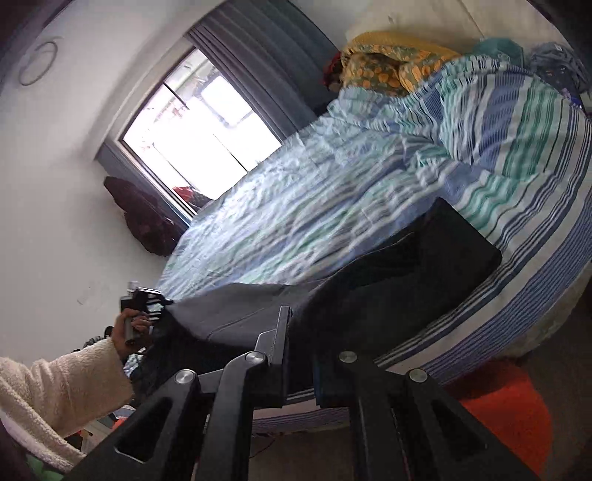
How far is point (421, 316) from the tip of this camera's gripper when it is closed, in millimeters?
116

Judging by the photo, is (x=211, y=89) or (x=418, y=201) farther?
(x=211, y=89)

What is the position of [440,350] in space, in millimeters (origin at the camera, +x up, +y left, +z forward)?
(-78, -115, 149)

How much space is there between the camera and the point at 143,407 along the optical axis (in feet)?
0.161

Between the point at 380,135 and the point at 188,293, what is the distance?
77.7 cm

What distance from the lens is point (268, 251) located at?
0.535m

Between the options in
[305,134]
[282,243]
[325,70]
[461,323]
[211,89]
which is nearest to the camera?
[461,323]

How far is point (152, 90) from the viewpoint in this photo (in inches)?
74.61

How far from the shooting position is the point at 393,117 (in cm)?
51.7

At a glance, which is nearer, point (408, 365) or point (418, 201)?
point (408, 365)

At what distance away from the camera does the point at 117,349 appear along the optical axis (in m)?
0.340

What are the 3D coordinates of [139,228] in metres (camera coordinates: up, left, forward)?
(0.329, 2.010, 2.349)

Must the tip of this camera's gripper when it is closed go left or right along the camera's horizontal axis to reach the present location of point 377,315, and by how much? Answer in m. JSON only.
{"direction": "right", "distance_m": 0.071}

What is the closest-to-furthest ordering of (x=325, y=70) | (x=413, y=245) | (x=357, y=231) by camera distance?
(x=413, y=245)
(x=357, y=231)
(x=325, y=70)

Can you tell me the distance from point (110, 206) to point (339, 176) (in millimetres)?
3096

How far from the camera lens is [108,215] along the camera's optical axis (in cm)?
214.8

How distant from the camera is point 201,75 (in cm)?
195.0

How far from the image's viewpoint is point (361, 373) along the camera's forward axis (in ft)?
0.230

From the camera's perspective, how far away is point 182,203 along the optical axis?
121.35 inches

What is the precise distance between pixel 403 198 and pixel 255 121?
2.618 metres

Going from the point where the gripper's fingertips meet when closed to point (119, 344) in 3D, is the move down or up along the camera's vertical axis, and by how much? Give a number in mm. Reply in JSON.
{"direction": "down", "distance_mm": 152}

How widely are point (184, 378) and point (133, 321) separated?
0.489 metres

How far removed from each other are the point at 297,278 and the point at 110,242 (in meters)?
2.858

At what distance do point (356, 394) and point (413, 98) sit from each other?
1.982 ft

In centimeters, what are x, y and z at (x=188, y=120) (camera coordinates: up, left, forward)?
(176.4, 146.1, 236.2)

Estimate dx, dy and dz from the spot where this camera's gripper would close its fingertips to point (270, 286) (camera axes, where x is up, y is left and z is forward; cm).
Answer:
(-1.4, 4.9, 24.2)

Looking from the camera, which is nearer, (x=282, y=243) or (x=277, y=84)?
(x=282, y=243)
